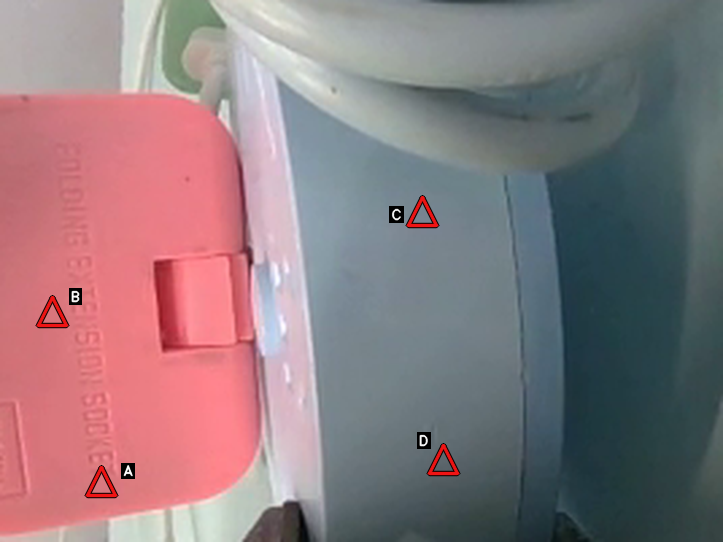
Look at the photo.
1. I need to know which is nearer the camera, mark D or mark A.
mark D
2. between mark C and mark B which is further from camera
mark B
